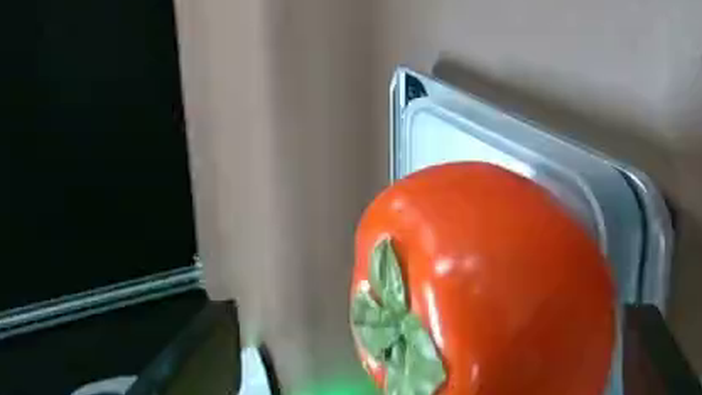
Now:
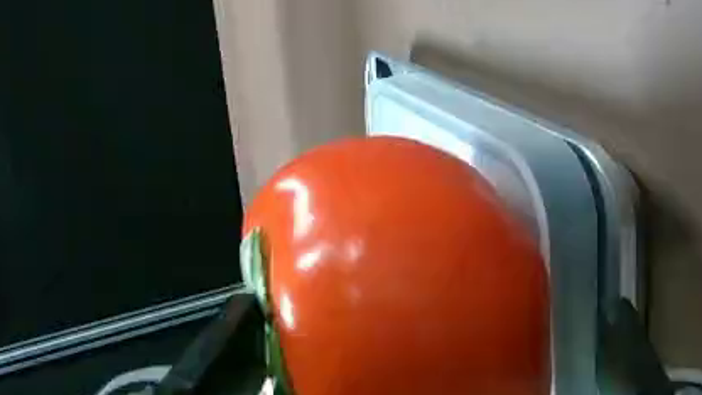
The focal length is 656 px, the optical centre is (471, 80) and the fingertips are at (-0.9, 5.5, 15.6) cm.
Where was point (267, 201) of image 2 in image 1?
[389, 215]
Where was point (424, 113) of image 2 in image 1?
[481, 137]
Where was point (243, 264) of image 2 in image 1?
[371, 266]
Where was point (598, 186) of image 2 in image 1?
[643, 209]
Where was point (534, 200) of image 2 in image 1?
[597, 219]
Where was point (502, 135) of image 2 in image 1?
[565, 163]
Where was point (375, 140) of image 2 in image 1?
[471, 166]
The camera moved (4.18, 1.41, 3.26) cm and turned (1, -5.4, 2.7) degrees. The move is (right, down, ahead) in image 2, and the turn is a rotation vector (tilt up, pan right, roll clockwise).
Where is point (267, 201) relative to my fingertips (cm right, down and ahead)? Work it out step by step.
Match in image 1: (389, 215)
Lens distortion: small
Without the rotation = (389, 215) rotated by (-1, 5.4, -2.7) degrees = (458, 228)
Shift in x = 458 − 267 = 191 px
Pixels from centre = 458 − 471 = -13 px
Depth = (focal length × move right − pixels from centre × move ahead) / shift = (656 × 4.18 − (-13) × 3.26) / 191 = (2742.08 − (-42.38)) / 191 = 2784.46 / 191 = 14.6 cm
Right of the camera = (x − centre x) × depth / focal length = (267 − 471) × 14.6 / 656 = -4.5 cm
Down from the camera = (y − centre y) × depth / focal length = (201 − 80) × 14.6 / 656 = 2.7 cm
Offset = (right, down, depth) − fingertips = (-4.5, 2.7, 14.6) − (-0.9, 5.5, 15.6) = (-3.6, -2.8, -1.0) cm
Would the fingertips close on that exact spot? no
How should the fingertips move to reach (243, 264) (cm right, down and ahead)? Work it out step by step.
Match in image 1: (371, 266)
Lens distortion: small
Without the rotation = (371, 266) rotated by (-1, 5.4, -2.7) degrees = (442, 280)
Shift in x = 442 − 243 = 199 px
Pixels from centre = 442 − 471 = -29 px
Depth = (focal length × move right − pixels from centre × move ahead) / shift = (656 × 4.18 − (-29) × 3.26) / 199 = (2742.08 − (-94.54)) / 199 = 2836.62 / 199 = 14.3 cm
Right of the camera = (x − centre x) × depth / focal length = (243 − 471) × 14.3 / 656 = -5.0 cm
Down from the camera = (y − centre y) × depth / focal length = (264 − 80) × 14.3 / 656 = 4.0 cm
Offset = (right, down, depth) − fingertips = (-5.0, 4.0, 14.3) − (-0.9, 5.5, 15.6) = (-4.1, -1.5, -1.3) cm
Would the fingertips close on that exact spot? maybe
